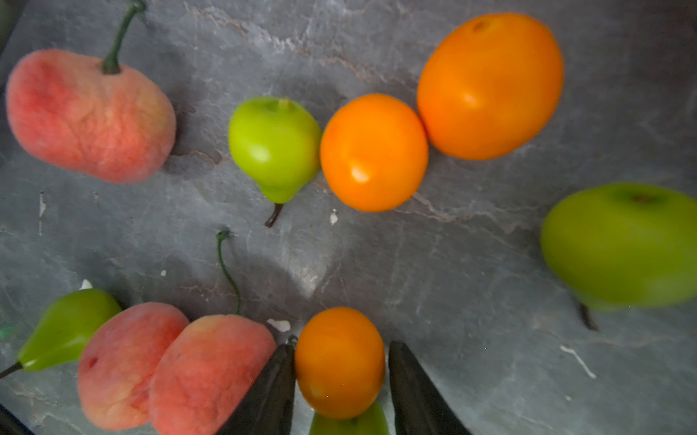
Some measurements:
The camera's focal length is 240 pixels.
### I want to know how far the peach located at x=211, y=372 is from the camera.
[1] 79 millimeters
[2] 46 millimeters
1

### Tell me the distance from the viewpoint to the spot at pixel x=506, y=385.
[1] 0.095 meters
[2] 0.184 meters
1

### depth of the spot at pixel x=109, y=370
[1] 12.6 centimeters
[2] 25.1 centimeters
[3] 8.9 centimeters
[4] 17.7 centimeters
3

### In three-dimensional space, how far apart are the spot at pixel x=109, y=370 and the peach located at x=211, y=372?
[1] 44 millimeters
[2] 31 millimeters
1

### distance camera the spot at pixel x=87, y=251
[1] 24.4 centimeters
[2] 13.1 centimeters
2

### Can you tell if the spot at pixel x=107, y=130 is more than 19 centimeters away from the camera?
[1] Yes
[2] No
2

